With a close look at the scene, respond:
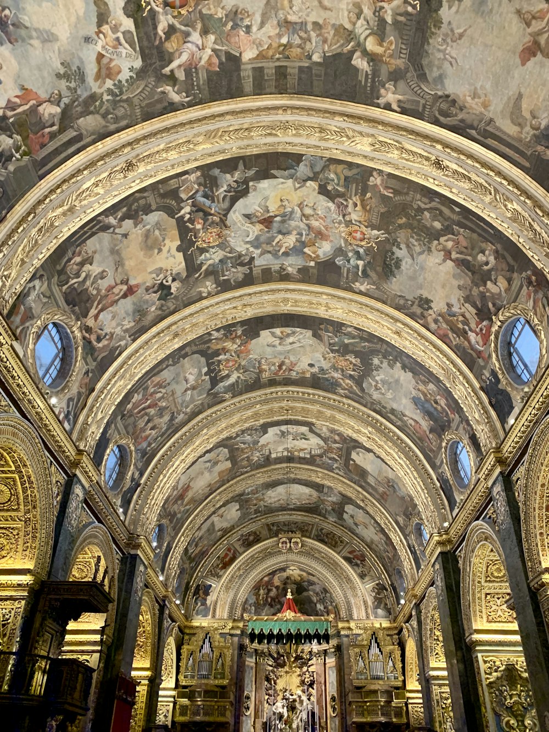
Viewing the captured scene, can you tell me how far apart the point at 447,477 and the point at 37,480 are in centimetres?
1212

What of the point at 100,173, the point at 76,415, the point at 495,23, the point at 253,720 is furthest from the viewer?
the point at 253,720

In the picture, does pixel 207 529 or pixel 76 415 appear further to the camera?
pixel 207 529

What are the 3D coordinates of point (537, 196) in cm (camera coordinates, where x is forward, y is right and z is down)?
(1077, 502, -323)

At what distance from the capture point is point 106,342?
1502 centimetres

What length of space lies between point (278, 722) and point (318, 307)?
73.4 ft

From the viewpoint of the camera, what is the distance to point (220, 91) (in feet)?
38.4

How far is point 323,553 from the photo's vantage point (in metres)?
29.1

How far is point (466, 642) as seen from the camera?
15805 mm

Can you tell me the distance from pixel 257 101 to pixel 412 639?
69.0 feet

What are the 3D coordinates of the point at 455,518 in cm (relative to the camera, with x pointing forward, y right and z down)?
(1720, 552, 466)

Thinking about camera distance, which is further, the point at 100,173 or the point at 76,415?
the point at 76,415

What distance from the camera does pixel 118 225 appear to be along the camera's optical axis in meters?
13.2

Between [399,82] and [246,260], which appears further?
[246,260]

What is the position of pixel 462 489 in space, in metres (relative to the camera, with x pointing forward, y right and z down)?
(16.92, 5.64, 3.72)

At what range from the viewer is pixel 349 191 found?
44.8ft

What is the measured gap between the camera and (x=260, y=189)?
13.9 meters

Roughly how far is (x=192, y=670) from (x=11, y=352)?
20017 millimetres

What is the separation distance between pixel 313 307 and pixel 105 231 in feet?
21.9

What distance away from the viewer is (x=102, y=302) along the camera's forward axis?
1411 cm

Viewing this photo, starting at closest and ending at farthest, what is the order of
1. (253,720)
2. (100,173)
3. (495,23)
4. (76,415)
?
(495,23) < (100,173) < (76,415) < (253,720)

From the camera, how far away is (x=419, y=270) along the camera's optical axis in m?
14.4

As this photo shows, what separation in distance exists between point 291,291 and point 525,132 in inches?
316
